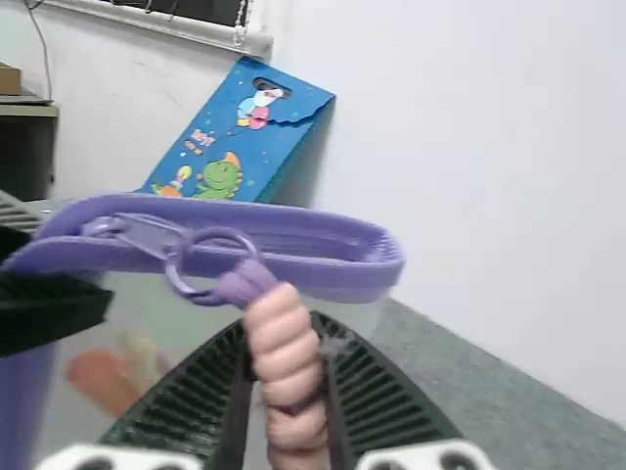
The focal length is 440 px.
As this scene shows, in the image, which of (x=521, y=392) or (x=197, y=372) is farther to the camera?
(x=521, y=392)

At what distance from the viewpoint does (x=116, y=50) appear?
87.5cm

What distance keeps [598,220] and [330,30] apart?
0.386 m

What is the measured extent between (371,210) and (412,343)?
181 mm

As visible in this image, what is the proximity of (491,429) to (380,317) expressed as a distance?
0.548 feet

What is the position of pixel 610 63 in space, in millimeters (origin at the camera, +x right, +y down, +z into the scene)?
(257, -154, 394)

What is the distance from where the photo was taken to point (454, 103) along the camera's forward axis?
19.17 inches

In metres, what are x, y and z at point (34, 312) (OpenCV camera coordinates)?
(-0.078, 0.021, 0.120)

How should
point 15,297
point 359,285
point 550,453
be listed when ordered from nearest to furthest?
point 15,297
point 359,285
point 550,453

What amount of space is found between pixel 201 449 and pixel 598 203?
443 mm

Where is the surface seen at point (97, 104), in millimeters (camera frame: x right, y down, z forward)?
(-485, -282, 952)

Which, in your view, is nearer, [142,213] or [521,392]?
[142,213]

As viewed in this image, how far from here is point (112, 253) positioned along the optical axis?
0.404 feet

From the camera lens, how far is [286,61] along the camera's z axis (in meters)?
0.623

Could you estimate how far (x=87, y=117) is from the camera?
988 mm

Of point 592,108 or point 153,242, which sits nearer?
point 153,242

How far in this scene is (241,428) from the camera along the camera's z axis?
0.096 meters

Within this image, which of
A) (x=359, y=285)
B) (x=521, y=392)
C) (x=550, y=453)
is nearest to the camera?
(x=359, y=285)

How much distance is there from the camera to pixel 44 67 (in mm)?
1086

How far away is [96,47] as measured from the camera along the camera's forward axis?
36.28 inches

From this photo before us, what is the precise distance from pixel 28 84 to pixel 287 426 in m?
1.387

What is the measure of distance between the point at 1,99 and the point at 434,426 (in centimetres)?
128.7

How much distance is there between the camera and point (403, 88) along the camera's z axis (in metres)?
0.521
